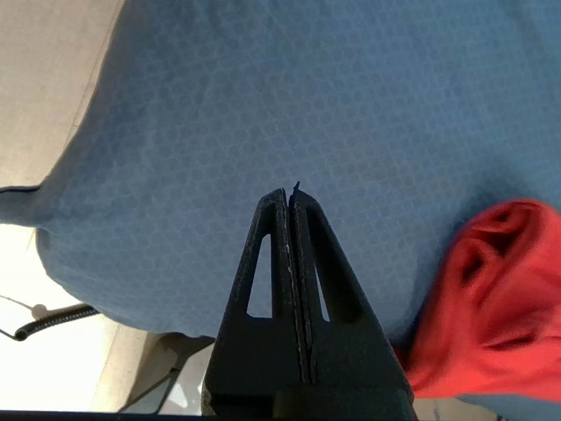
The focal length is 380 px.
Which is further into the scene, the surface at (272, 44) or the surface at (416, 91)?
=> The surface at (416, 91)
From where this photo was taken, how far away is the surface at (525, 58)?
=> 0.251 m
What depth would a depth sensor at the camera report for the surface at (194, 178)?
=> 0.192 m
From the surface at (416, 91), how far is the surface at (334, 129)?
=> 0.057 m
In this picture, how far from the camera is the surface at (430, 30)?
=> 0.219 m
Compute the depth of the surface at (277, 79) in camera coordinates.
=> 0.191 m
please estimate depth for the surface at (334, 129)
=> 0.203 m
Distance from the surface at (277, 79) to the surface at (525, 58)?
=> 0.169 m
